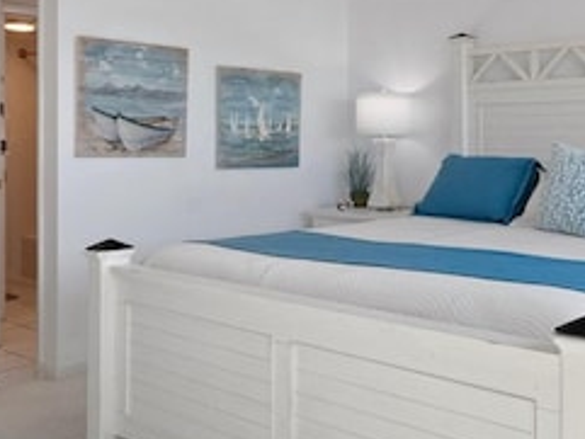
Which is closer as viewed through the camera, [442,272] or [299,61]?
[442,272]

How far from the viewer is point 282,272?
2671 mm

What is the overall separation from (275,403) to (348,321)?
0.43 metres

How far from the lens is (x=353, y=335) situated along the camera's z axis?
2.17 m

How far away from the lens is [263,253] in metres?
2.94

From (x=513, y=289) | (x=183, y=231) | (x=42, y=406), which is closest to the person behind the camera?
(x=513, y=289)

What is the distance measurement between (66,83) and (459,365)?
10.1 ft

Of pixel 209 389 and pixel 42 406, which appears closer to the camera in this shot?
pixel 209 389

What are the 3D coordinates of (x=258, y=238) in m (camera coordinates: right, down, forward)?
(-0.12, 0.07, 3.33)

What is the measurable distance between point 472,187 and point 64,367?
7.52ft

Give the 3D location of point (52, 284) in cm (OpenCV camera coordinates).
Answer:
(-118, 32, 442)

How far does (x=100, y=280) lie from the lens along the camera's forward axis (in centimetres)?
314

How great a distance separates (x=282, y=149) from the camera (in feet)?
17.4

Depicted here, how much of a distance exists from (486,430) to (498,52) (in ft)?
10.4

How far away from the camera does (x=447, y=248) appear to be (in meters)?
2.95

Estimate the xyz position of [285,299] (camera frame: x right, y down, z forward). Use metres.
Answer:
(-0.01, 0.24, 2.43)

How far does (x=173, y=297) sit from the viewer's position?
2850mm

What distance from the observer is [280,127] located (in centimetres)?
527

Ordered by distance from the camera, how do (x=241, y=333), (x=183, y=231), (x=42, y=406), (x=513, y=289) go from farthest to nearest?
(x=183, y=231)
(x=42, y=406)
(x=241, y=333)
(x=513, y=289)

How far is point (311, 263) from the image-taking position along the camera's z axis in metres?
2.67

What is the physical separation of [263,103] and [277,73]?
23cm

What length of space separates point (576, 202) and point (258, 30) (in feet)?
8.68

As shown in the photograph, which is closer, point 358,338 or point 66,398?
point 358,338
